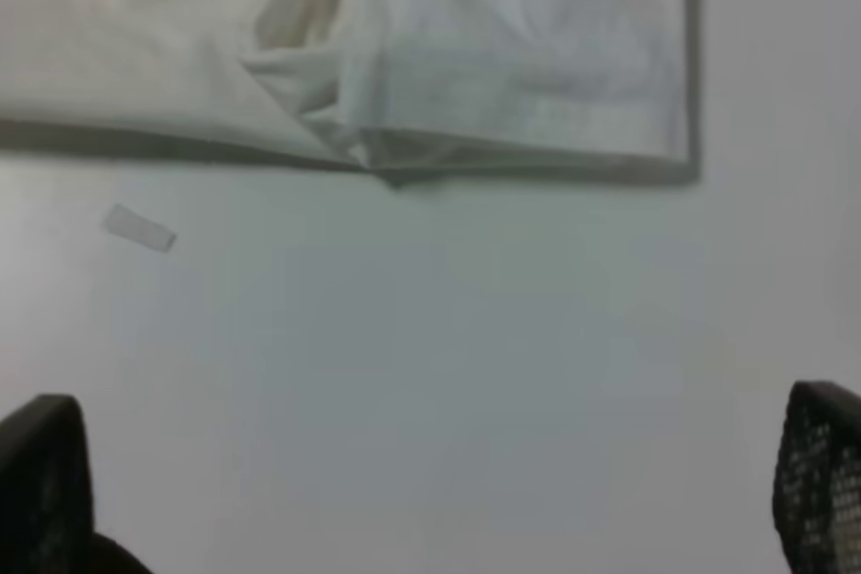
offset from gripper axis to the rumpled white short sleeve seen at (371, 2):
left: 0.8 centimetres, up: 1.6 centimetres
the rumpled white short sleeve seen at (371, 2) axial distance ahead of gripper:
26.9 centimetres
